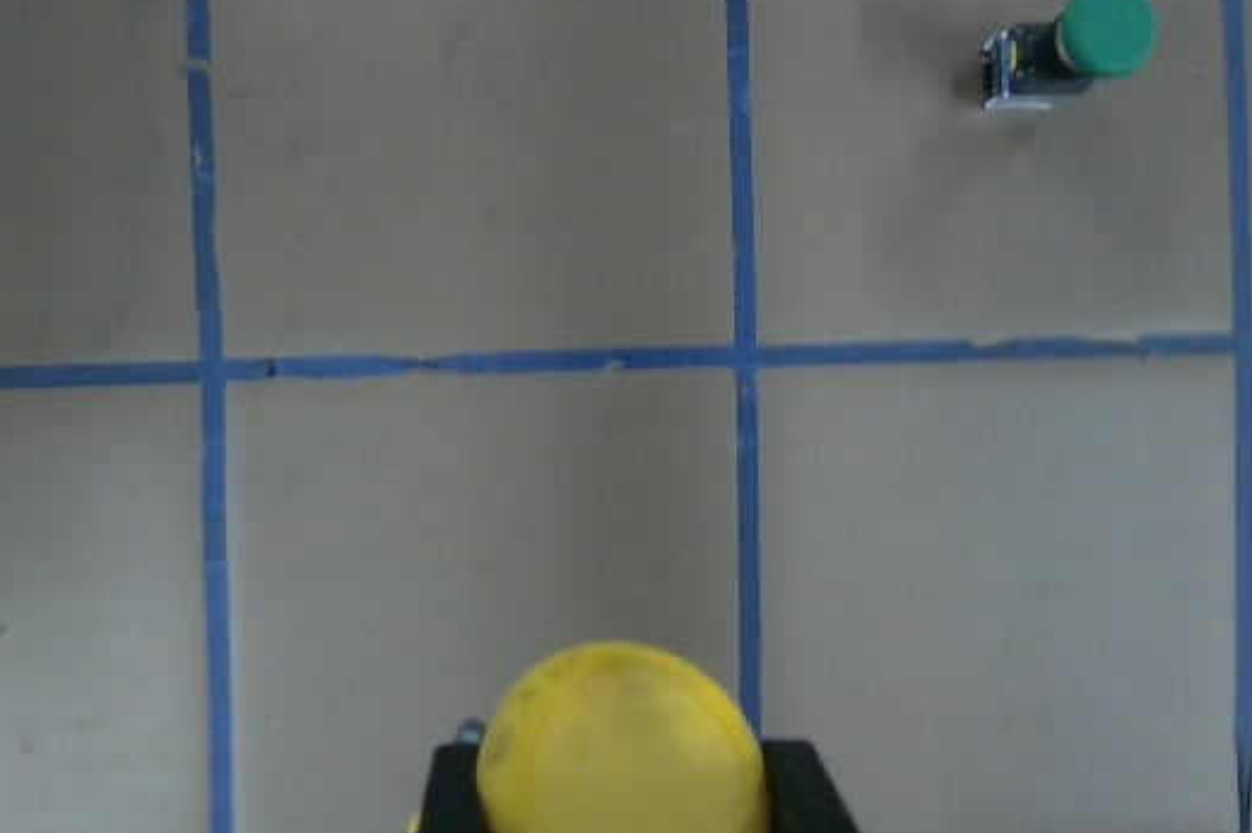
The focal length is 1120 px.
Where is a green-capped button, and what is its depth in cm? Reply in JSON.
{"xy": [1077, 44], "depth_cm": 44.1}
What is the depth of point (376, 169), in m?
0.50
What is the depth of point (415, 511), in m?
0.50
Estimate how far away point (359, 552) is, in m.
0.50
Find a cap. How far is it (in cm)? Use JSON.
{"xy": [624, 790], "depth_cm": 13.9}
